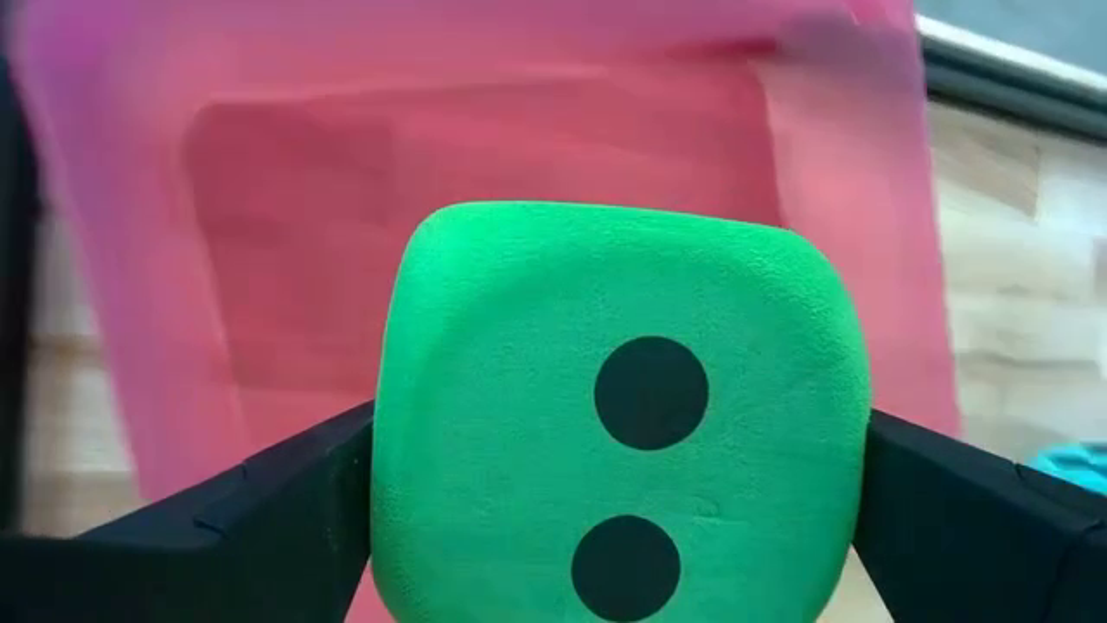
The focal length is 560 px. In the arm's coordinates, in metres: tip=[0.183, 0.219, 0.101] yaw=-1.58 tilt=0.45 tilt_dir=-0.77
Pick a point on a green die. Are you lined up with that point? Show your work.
Green die: at (618, 459)
Going straight down, the gripper lands at: (609, 414)
Error right in the image ≈ -0.011 m
Error up in the image ≈ 0.000 m
Image right, in the arm's axes = (cos(yaw), sin(yaw)) = (cos(-1.58), sin(-1.58)) = (-0.009, -1.000)
Image up, in the arm's axes = (-sin(yaw), cos(yaw)) = (1.000, -0.009)
Move = error right × image right + error up × image up = -0.011 × (-0.009, -1.000) + 0.000 × (1.000, -0.009) = (0.000, 0.011) m
Target = tip + move = (0.183, 0.219) + (0.000, 0.011) = (0.183, 0.230) m
Distance to move = √(0.000² + 0.011²) = 0.011 m
Lined up (within 0.02 m)? 0.011 < 0.02, so yes
